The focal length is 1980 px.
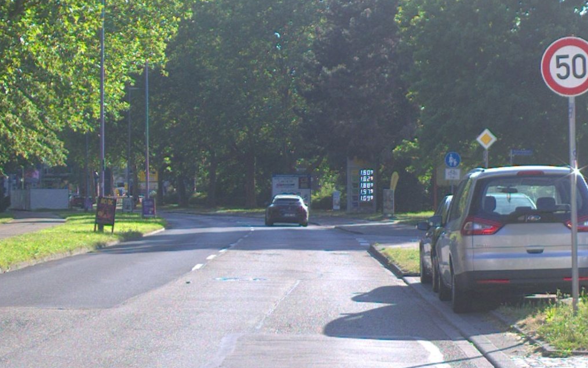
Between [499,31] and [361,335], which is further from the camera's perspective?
[499,31]

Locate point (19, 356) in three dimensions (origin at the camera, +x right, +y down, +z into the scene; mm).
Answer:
(-2349, 1461, 17070)

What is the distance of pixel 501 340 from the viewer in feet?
62.3

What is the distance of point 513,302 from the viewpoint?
24859mm

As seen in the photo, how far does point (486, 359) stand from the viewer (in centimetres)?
1709

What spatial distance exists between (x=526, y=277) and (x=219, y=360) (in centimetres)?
682

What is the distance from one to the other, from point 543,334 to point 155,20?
61912mm

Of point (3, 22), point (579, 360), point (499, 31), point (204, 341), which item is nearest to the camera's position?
point (579, 360)

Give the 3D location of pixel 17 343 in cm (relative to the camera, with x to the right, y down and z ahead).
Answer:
(-252, 144, 1816)

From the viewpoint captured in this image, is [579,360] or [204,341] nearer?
[579,360]

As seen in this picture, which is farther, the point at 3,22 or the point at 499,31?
the point at 499,31

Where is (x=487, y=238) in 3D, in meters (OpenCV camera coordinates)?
(2.25, 0.63, 23.00)

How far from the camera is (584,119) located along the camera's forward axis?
7633 centimetres

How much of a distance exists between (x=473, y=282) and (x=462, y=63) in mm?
56686

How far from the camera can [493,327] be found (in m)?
20.5

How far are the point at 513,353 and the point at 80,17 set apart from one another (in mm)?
39981

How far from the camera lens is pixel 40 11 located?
56.4 meters

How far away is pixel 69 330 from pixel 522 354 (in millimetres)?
4870

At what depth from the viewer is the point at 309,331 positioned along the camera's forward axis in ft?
65.6

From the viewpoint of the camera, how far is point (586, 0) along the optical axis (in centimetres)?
7835

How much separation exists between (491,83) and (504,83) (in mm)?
1331

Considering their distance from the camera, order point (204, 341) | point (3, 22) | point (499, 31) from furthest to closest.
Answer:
point (499, 31) > point (3, 22) > point (204, 341)

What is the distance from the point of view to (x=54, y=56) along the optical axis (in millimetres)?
63562
